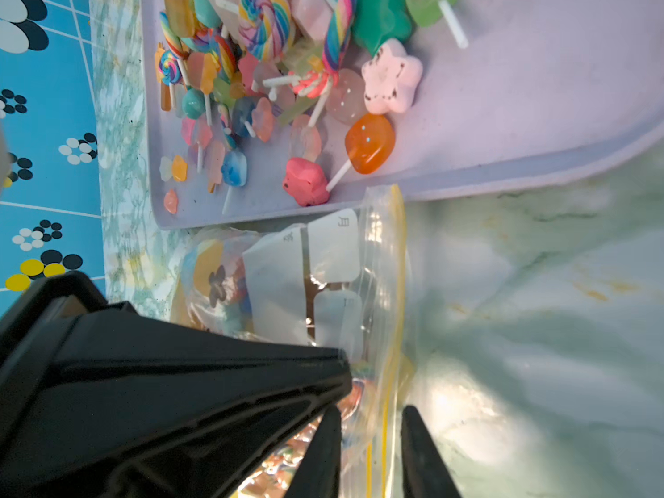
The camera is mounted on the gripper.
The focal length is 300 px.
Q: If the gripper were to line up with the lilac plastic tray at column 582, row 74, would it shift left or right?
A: right
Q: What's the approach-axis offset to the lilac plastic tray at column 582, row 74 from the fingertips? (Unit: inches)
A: about 1.3in
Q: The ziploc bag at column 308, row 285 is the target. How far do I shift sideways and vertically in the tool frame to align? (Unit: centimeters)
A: left 2.3cm, up 2.2cm
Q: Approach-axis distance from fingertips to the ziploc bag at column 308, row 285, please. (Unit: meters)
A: about 0.041m
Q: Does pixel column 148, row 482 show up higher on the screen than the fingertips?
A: no
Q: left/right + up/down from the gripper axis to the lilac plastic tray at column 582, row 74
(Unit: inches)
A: right 2.4in, up 3.6in
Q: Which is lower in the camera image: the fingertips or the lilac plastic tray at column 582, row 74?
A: the fingertips
